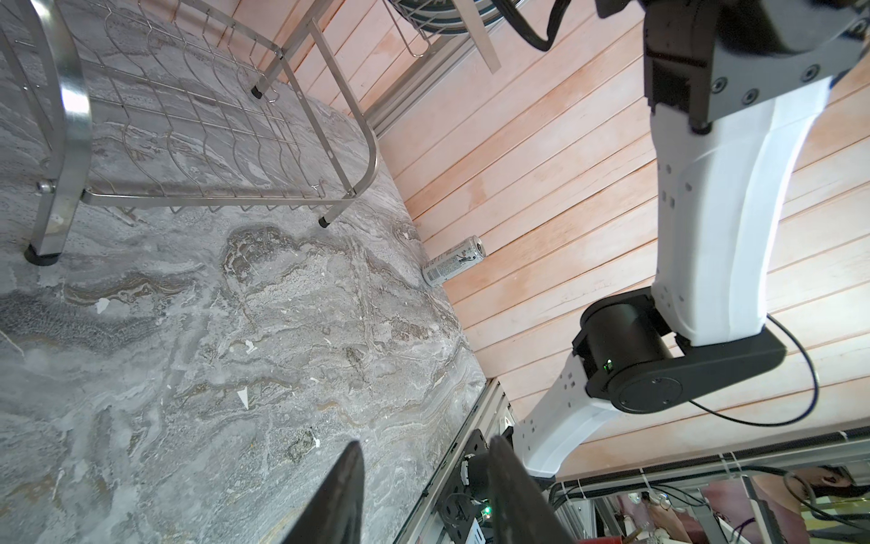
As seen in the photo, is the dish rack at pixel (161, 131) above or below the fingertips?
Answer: Above.
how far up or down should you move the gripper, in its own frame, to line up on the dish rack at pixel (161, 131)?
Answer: 75mm up.
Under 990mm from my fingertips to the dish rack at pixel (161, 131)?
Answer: Yes.
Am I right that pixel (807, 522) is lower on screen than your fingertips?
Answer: Yes.
